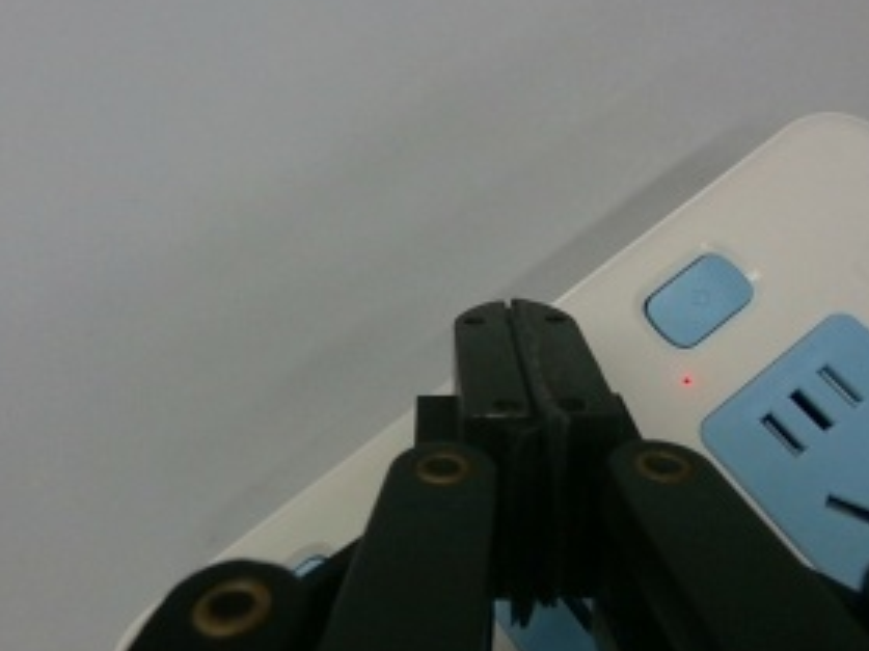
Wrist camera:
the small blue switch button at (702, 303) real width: 1.2 centimetres
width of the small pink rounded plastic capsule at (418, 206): small pink rounded plastic capsule not found
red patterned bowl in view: false
